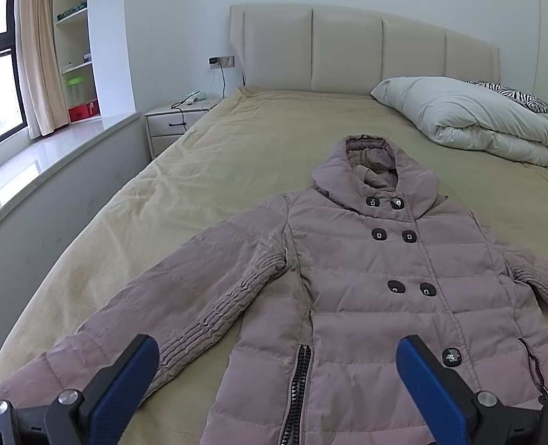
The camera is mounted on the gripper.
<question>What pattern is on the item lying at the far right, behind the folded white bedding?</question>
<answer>It has a black and white striped pattern, rather like a zebra's.</answer>
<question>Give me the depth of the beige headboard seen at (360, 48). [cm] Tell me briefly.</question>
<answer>147.7 cm.</answer>
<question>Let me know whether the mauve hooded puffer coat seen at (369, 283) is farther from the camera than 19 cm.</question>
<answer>Yep</answer>
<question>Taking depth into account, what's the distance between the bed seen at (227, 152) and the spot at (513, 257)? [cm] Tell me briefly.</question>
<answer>About 73.7 cm, straight-line.</answer>
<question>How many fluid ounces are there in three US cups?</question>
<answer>There are 24 US fluid ounces in three US cups.</answer>
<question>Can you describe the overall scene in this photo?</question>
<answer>This is a bedroom where a coat has been laid out on a large bed, with folded white bedding near the headboard. A small bedside cabinet stands beside the bed, and a window with a curtain and a wide ledge is on the left. Two dark gripper fingers reach in from the bottom of the view.</answer>
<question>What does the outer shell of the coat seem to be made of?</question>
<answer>It seems to be made of a smooth synthetic fabric, such as nylon or polyester.</answer>
